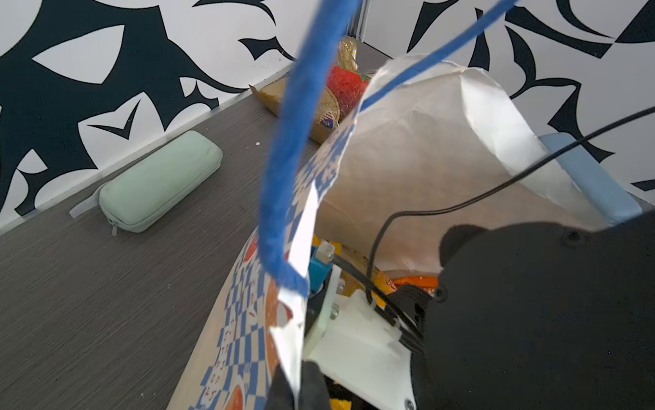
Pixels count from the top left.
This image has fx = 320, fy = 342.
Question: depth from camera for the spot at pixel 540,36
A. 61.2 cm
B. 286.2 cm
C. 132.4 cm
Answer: A.

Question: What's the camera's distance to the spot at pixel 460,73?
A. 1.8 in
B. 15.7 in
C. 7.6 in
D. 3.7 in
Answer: C.

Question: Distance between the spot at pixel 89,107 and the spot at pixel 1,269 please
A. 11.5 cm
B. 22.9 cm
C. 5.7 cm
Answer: B.

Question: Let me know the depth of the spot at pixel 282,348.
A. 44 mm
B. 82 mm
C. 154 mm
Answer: B.

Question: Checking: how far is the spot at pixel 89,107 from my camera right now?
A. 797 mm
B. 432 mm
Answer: B.

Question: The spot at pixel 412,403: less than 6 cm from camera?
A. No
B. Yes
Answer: A.

